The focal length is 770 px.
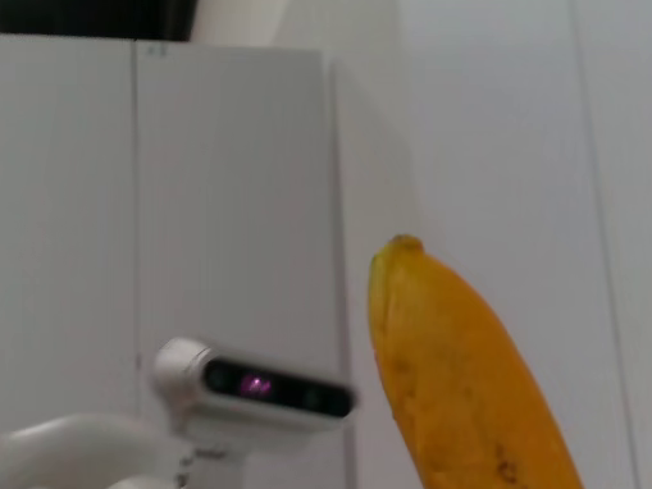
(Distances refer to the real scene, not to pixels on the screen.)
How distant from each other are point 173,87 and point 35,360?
1.734 feet

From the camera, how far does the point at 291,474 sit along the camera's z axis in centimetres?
140.0

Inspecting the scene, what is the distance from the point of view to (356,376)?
1339 mm

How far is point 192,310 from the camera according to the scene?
137.9 cm

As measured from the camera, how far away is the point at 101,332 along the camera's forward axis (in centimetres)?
136.2

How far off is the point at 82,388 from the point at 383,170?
0.65 m

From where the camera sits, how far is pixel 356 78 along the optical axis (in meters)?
1.22

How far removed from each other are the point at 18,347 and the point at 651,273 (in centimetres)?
108.6

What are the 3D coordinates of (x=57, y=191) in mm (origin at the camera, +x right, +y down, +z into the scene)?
(-467, -92, 1377)

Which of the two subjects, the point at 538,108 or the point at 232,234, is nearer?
the point at 538,108

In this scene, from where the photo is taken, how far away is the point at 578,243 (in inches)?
27.13

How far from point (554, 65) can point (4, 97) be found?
99.5 centimetres

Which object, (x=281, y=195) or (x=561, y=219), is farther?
(x=281, y=195)

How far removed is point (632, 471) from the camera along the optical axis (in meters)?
0.64

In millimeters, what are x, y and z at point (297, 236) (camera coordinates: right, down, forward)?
(-51, -15, 1412)

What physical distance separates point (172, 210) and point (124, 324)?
21.6 centimetres

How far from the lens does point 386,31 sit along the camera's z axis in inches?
43.11

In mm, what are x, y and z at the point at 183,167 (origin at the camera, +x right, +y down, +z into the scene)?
(-253, -138, 1392)

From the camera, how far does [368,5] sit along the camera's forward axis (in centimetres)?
115.6

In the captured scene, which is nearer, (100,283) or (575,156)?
(575,156)

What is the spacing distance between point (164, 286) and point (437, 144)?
0.63 m
